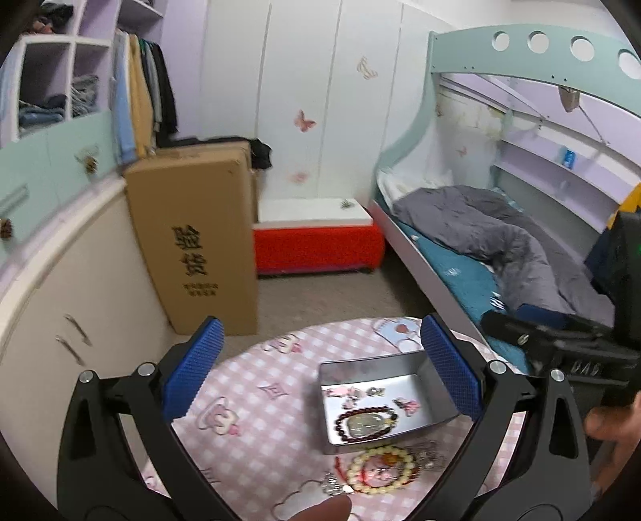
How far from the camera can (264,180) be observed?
1450 mm

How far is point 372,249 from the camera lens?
145.9 centimetres

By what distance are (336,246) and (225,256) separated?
2.206 feet

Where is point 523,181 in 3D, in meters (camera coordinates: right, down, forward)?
(1.607, -0.525, 1.443)

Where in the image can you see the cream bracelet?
(381,471)

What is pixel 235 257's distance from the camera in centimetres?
88.5

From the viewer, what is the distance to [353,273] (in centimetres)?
159.0

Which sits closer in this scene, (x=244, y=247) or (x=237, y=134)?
(x=244, y=247)

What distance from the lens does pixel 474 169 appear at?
65.96 inches

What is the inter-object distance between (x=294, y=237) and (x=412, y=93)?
1.18 m

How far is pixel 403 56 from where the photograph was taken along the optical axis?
1137 millimetres

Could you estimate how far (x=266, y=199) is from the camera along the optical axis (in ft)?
4.92

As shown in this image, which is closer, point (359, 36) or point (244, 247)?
point (244, 247)

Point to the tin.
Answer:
(333,417)

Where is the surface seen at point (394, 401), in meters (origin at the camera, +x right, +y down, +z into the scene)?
(0.089, 0.192, 0.255)

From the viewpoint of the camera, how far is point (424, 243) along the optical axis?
114.5 centimetres

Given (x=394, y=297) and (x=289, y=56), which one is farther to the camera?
(x=394, y=297)

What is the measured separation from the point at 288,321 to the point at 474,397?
1236 mm

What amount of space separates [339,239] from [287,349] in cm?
106.8
